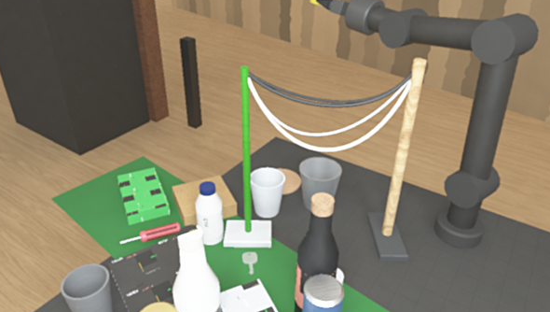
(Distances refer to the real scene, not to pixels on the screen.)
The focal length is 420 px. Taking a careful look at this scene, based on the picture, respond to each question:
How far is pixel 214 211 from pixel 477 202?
470mm

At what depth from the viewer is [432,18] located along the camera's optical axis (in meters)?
0.745

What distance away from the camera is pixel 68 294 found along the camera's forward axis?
2.027ft

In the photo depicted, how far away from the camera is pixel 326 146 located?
247.9 centimetres

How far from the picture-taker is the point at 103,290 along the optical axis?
0.603 metres

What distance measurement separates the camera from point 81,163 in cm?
228.9

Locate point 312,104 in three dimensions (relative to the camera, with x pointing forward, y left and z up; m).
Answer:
(0.681, -0.061, 0.084)

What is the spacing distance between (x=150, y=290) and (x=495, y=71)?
65.4cm

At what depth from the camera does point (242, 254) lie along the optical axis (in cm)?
79.2

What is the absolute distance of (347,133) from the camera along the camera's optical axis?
103.01 inches

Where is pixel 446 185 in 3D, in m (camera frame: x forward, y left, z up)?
(0.791, -0.318, -0.054)

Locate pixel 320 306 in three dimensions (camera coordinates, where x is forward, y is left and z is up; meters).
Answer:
(0.547, -0.058, -0.192)

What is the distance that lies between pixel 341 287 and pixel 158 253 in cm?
35.8

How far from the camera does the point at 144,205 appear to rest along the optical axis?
86.6 centimetres

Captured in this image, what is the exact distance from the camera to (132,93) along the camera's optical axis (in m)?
2.511
